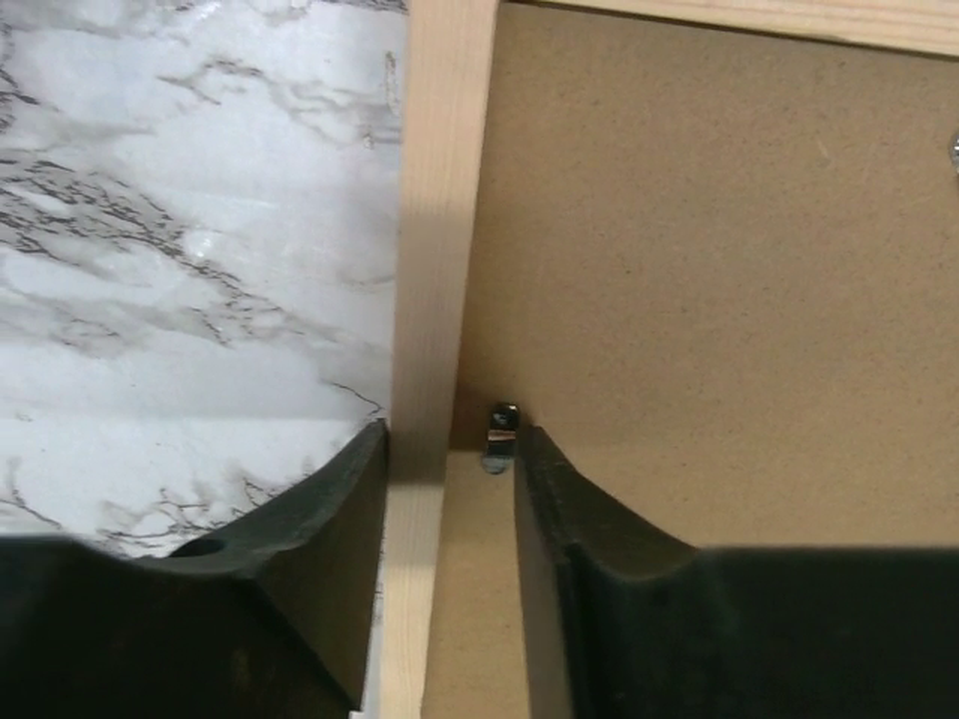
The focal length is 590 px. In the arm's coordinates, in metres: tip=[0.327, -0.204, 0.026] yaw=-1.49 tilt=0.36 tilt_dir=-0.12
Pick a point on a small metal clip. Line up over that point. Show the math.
Small metal clip: pixel (504, 418)
Where the gripper would land: (457, 417)
Gap right in the image ≈ 0.013 m
Gap up in the image ≈ 0.000 m
Image right, in the arm's axes = (cos(yaw), sin(yaw)) = (cos(-1.49), sin(-1.49)) = (0.081, -0.997)
Image up, in the arm's axes = (-sin(yaw), cos(yaw)) = (0.997, 0.081)
Move = gap right × image right + gap up × image up = 0.013 × (0.081, -0.997) + 0.000 × (0.997, 0.081) = (0.001, -0.013) m
Target = tip + move = (0.327, -0.204) + (0.001, -0.013) = (0.328, -0.217) m
Distance to move = √(0.001² + (-0.013)²) = 0.013 m
Lined up before the move (within 0.02 m)? 0.013 < 0.02, so yes
